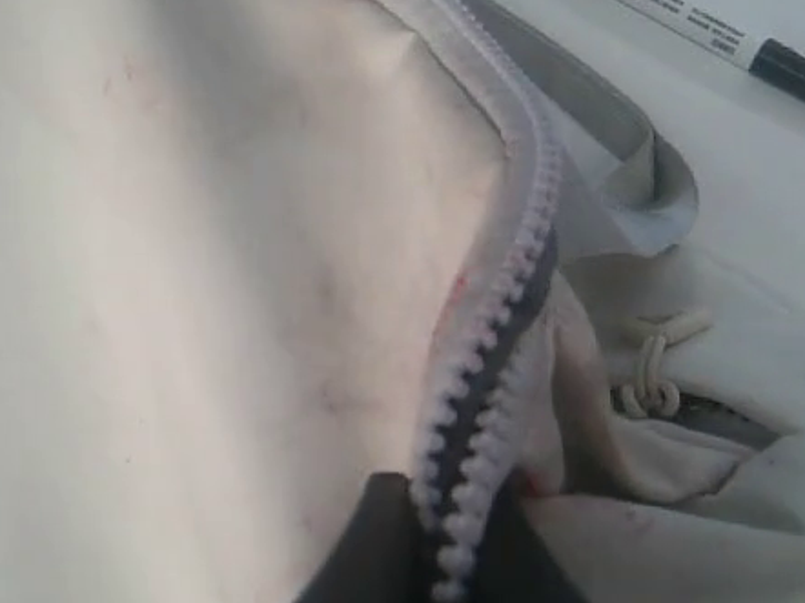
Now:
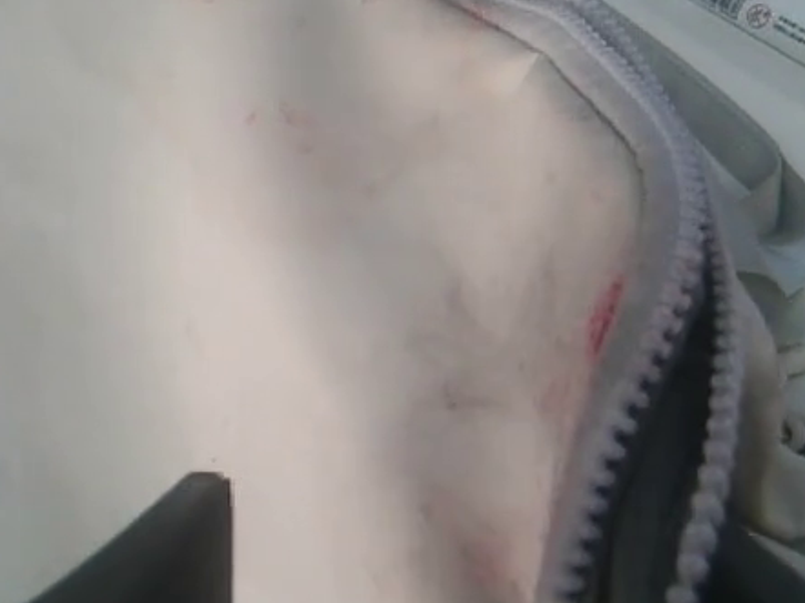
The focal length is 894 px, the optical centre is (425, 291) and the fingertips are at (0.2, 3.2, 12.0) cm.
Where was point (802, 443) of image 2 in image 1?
[675, 407]
